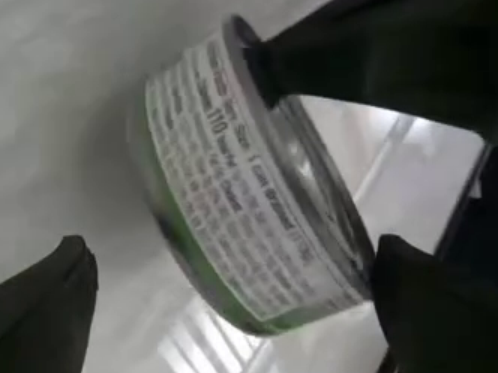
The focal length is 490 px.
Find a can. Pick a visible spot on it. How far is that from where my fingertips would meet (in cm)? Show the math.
Where the fingertips would meet: at (232, 264), depth ≈ 11.0 cm
Can: at (248, 195), depth ≈ 10.9 cm
Ahead = object depth - fingertip depth = 10.9 - 11.0 = -0.1 cm
Right of the fingertips ≈ 0.4 cm
Down from the fingertips ≈ -1.5 cm
Distance = √(ahead² + right² + down²) = √((-0.1)² + 0.4² + (-1.5)²) = 1.6 cm
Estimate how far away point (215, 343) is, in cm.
18.8
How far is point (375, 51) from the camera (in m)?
0.138
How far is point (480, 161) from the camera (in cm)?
44.3
